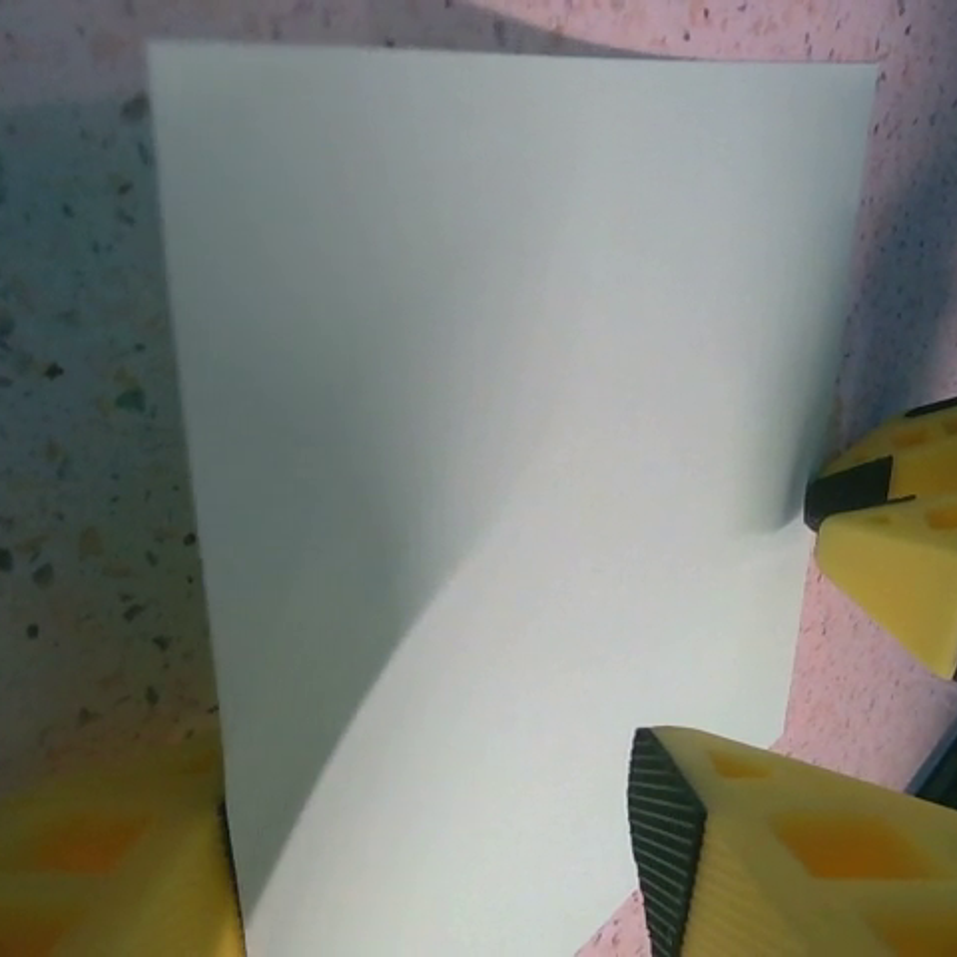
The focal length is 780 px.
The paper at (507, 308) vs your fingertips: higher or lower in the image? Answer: Higher
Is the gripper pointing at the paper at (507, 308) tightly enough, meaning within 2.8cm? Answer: No
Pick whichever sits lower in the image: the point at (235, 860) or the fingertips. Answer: The point at (235, 860)
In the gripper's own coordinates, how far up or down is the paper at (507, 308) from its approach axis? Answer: Up 4.4cm
